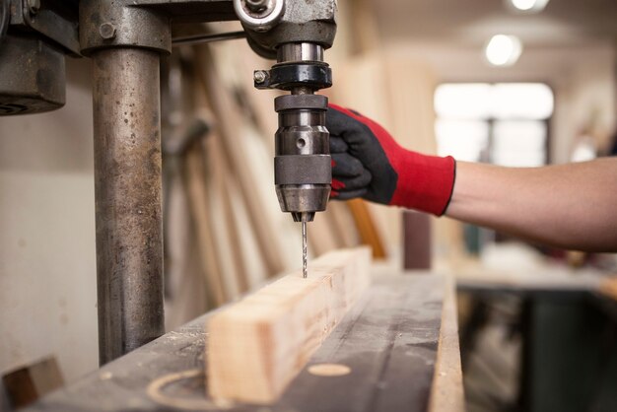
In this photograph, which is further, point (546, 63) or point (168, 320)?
point (546, 63)

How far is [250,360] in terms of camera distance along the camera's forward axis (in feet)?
1.88

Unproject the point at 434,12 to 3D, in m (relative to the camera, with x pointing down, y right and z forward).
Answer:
(-2.07, 1.34, 6.38)

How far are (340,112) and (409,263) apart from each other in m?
0.90

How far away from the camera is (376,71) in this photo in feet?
9.77

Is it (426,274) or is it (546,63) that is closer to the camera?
(426,274)

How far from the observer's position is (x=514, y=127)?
10094 mm

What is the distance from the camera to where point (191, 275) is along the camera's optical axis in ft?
6.81

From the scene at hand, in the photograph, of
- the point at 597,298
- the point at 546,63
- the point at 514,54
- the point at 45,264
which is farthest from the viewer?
the point at 546,63

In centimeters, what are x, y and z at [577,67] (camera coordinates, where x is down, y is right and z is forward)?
(-215, 417, 929)

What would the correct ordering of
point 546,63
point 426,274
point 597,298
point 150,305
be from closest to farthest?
1. point 150,305
2. point 426,274
3. point 597,298
4. point 546,63

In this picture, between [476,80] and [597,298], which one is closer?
[597,298]

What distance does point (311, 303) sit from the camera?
2.41ft

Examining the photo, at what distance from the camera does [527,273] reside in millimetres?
2957

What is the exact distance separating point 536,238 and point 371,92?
173 cm

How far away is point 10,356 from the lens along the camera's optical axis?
0.96m

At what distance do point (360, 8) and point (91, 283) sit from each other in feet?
13.8

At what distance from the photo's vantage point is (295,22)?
2.40ft

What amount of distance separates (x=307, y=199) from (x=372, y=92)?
7.18 ft

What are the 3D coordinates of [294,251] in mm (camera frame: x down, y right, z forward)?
(218, -68, 2848)

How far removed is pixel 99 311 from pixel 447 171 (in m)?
0.73

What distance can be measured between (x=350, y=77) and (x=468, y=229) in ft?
4.22

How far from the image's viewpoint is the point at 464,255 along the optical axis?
3.63 m
